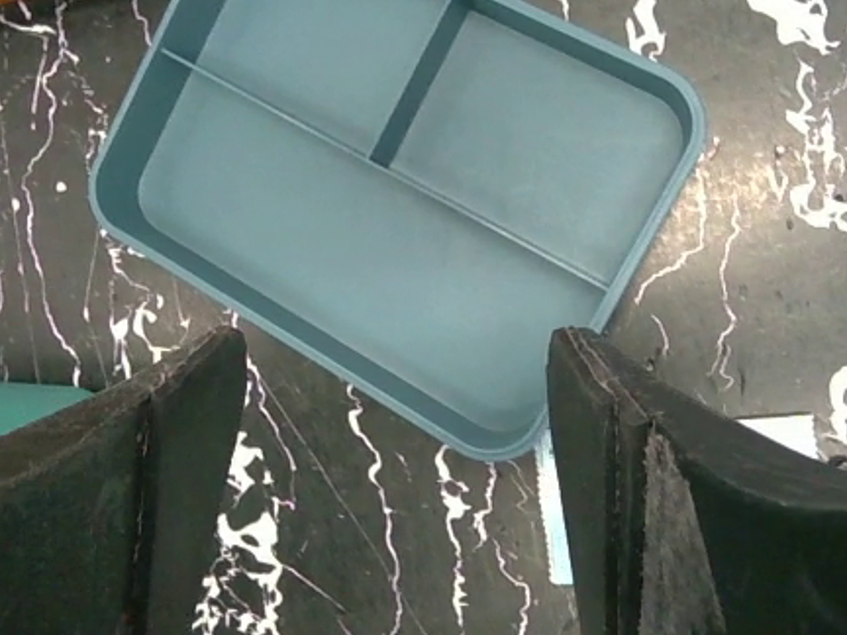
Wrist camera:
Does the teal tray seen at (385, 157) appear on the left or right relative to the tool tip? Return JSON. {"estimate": "left"}
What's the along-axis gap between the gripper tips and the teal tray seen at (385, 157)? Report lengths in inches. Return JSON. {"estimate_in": 5.9}
